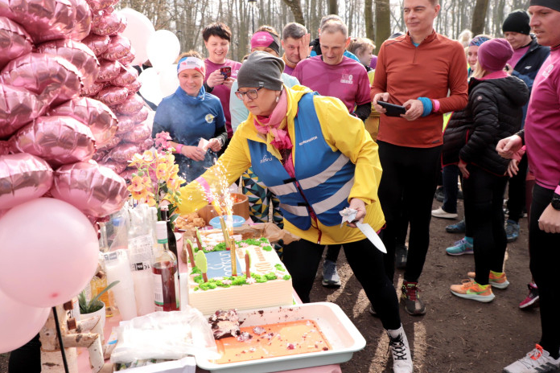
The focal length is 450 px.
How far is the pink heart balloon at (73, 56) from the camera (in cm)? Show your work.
Edge pixels: (40, 44), (92, 84)
Physical size ≈ 21.3 cm
Apparent size = √((92 − 40)² + (84 − 44)²) = 66 px
Depth = focal length × physical size / apparent size = 450 × 21.3 / 66 = 145.2 cm
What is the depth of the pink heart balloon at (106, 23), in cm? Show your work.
Edge pixels: (91, 23), (126, 23)
Physical size ≈ 19.1 cm
Apparent size = 126 − 91 = 35 px
Depth = focal length × physical size / apparent size = 450 × 19.1 / 35 = 245.6 cm
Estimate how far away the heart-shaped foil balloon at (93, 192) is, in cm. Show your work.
Edge pixels: (57, 169), (123, 204)
Physical size ≈ 23.1 cm
Apparent size = √((123 − 57)² + (204 − 169)²) = 75 px
Depth = focal length × physical size / apparent size = 450 × 23.1 / 75 = 138.6 cm
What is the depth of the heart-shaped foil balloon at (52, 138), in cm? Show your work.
Edge pixels: (22, 127), (91, 157)
Physical size ≈ 22.4 cm
Apparent size = √((91 − 22)² + (157 − 127)²) = 75 px
Depth = focal length × physical size / apparent size = 450 × 22.4 / 75 = 134.4 cm
